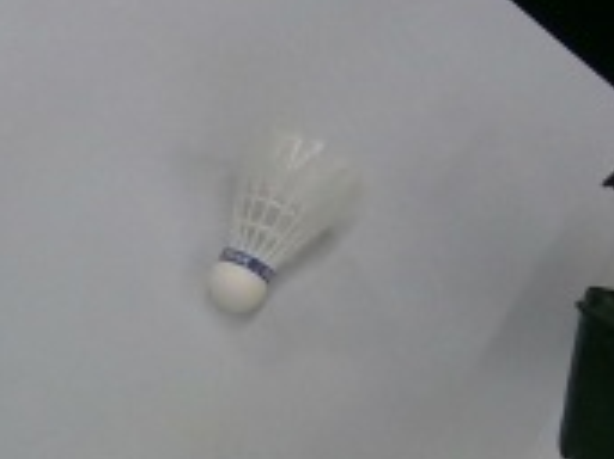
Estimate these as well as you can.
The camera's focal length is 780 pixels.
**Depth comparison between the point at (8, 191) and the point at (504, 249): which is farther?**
The point at (504, 249)

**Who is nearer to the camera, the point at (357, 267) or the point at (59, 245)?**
The point at (59, 245)

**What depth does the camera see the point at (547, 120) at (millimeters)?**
511 mm

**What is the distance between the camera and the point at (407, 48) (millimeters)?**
493 mm

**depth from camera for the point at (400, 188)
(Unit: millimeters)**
436 mm

